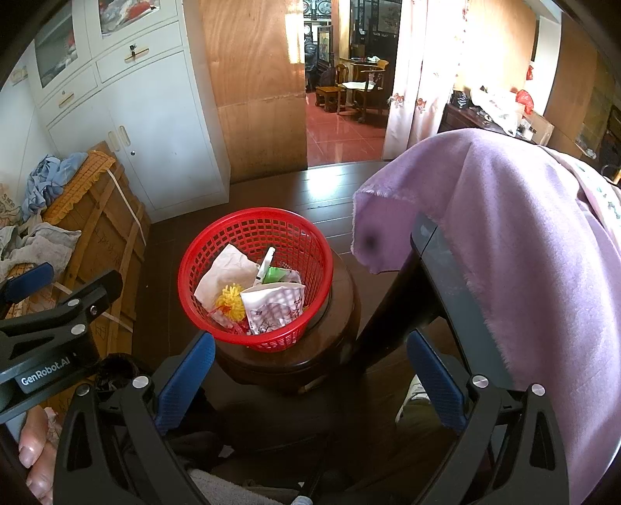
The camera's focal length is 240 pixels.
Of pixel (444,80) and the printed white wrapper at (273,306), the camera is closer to the printed white wrapper at (273,306).
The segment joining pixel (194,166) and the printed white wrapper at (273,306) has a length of 0.975 meters.
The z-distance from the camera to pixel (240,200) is 1.219 meters.
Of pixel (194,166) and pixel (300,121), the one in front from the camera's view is pixel (194,166).
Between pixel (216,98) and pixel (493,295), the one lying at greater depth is pixel (216,98).
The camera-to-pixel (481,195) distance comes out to 0.110 meters.
